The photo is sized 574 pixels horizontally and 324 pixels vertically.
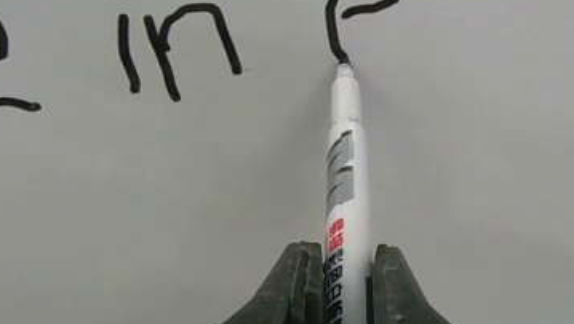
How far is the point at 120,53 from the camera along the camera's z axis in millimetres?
204

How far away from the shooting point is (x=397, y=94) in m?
0.21

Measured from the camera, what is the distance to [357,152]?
16.6 cm

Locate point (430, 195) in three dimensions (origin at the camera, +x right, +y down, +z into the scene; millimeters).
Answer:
(49, 11, 231)

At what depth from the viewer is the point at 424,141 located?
21.9 cm

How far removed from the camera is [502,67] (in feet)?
0.67

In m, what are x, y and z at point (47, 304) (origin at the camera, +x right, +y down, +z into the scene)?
(-0.084, 0.051, 0.259)

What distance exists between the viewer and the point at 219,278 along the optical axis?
251mm

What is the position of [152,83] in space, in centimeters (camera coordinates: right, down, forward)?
(-3.8, -2.3, 20.9)

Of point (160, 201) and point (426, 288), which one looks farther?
point (426, 288)

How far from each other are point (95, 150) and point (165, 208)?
2.9 cm

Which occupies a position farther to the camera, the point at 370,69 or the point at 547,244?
the point at 547,244

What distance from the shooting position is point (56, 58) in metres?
0.21

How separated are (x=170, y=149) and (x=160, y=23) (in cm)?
4.1

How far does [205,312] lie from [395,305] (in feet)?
0.55

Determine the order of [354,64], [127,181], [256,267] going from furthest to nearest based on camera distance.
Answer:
1. [256,267]
2. [127,181]
3. [354,64]

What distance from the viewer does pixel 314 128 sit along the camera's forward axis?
217 mm

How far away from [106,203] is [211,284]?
0.158 ft

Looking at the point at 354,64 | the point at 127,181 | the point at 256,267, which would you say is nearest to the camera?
the point at 354,64

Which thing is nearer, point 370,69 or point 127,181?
point 370,69

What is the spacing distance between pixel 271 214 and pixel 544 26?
0.349 ft

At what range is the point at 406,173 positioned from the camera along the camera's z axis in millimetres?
226

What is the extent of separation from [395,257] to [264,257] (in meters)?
0.12
